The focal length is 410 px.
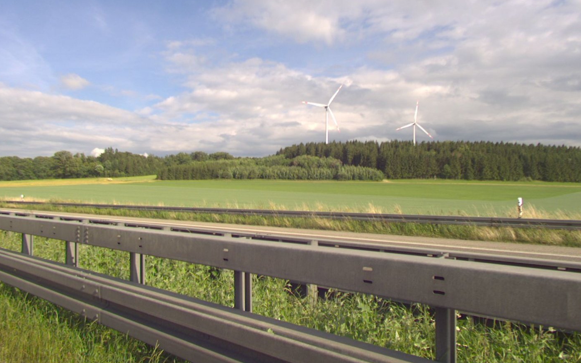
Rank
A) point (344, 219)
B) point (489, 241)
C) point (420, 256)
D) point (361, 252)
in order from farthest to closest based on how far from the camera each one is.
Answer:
point (344, 219)
point (489, 241)
point (361, 252)
point (420, 256)

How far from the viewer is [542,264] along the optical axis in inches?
363

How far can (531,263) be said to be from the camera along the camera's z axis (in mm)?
9319

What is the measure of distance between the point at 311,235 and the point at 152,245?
5750 mm

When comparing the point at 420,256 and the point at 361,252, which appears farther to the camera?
the point at 361,252

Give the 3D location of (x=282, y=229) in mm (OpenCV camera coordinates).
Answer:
(-377, 2060, 18209)

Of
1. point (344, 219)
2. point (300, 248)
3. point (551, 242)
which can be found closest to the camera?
point (300, 248)

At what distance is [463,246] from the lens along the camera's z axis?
1204 centimetres

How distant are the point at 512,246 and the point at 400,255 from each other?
3.93m

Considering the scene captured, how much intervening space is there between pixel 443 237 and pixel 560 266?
5.99 m

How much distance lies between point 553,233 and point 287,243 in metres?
8.12

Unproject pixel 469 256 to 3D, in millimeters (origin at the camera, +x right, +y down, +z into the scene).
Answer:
(4327, 1778, 10294)

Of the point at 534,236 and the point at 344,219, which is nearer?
the point at 534,236

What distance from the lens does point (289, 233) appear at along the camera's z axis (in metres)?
16.0

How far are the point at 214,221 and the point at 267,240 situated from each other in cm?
928

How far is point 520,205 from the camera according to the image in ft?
45.2

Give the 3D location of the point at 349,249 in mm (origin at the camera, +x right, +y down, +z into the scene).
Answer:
(1658, 1858, 11698)

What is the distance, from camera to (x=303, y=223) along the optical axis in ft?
62.5

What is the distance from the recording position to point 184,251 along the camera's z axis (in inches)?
453

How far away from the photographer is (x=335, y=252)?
11252 millimetres

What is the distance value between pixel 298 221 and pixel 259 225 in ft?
7.08

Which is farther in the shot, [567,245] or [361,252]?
[567,245]

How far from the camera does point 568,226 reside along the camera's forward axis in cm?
1299
